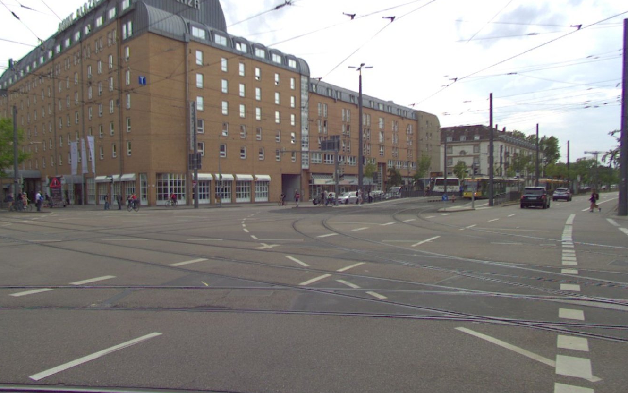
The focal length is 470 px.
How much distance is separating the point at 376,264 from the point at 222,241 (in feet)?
24.0

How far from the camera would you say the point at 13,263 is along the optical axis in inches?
431

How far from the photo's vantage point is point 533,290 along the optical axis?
7.77 metres

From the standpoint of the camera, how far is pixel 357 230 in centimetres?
2066

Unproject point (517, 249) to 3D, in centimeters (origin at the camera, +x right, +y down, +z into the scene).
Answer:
(548, 140, 1339)

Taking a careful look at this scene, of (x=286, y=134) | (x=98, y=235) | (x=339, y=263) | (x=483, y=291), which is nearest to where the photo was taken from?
(x=483, y=291)

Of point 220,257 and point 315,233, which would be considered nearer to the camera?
point 220,257

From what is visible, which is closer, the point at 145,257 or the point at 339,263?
the point at 339,263

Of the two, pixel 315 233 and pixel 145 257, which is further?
pixel 315 233

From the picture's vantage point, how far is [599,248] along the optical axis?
13.5 meters

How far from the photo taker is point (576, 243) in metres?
14.6

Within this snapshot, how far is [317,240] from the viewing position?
54.2 ft

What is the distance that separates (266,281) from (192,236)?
10316 millimetres

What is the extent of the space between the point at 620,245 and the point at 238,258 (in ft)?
35.2

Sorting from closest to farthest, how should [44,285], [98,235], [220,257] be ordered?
[44,285], [220,257], [98,235]

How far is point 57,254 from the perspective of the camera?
42.4 feet

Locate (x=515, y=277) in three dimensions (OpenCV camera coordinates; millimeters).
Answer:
(3658, 1436, 9027)

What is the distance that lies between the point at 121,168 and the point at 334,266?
52.0 metres

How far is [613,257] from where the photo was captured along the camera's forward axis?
1188cm

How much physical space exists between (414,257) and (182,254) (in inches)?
241

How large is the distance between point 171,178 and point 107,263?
4513 centimetres

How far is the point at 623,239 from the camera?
16263 millimetres

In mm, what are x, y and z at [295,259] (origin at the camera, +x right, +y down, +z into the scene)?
(-465, 1515, 11697)
